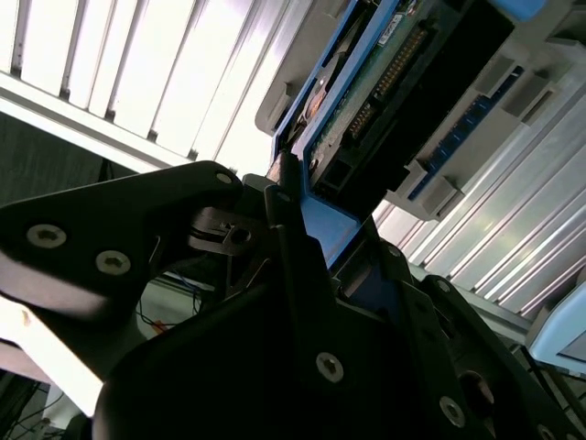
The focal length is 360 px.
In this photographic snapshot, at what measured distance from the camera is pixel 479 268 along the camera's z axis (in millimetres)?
415

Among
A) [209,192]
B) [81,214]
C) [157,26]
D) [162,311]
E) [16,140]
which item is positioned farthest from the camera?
[162,311]

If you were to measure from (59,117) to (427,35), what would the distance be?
0.335 meters

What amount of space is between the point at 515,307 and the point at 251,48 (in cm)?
43.0

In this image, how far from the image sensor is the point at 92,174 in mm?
1234

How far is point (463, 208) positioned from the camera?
37.4cm

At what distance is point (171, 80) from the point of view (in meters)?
0.308

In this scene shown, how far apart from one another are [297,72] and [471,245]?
264mm

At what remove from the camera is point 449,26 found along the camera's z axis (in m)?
0.103

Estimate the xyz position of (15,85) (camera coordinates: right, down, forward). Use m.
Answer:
(-0.239, -0.114, 0.309)

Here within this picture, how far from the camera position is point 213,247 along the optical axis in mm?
110

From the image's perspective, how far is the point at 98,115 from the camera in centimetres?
32.3

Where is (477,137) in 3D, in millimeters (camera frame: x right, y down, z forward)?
(168, -73, 326)

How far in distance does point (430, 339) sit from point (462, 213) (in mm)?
330

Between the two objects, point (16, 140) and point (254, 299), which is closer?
point (254, 299)

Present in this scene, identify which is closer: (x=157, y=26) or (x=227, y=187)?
(x=227, y=187)

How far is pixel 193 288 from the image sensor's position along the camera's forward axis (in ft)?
4.173

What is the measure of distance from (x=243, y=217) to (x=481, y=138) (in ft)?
0.969

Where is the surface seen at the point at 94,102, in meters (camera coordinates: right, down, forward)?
(-0.174, -0.102, 0.316)

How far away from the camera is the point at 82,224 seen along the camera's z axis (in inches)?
2.91

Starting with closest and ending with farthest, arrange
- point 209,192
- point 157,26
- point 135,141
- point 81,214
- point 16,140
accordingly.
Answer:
point 81,214, point 209,192, point 157,26, point 135,141, point 16,140

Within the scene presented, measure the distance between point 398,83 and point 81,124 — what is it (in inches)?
12.34

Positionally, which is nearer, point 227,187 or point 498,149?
point 227,187
